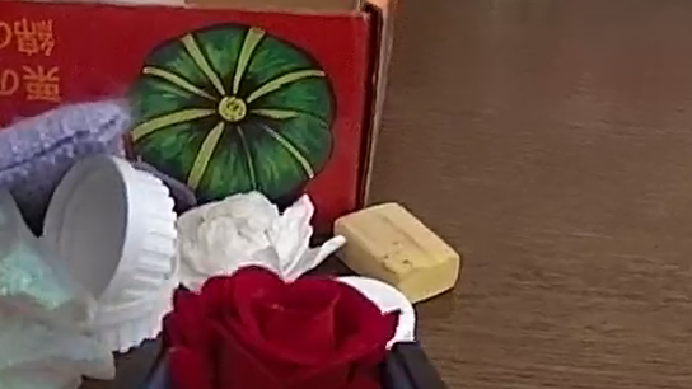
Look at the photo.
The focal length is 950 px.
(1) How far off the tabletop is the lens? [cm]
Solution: 15.9
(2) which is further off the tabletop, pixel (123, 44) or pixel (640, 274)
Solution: pixel (123, 44)
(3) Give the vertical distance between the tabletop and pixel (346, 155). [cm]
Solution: 3.0
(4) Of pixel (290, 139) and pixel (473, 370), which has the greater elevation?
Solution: pixel (290, 139)
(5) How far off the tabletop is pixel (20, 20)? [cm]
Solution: 6.6
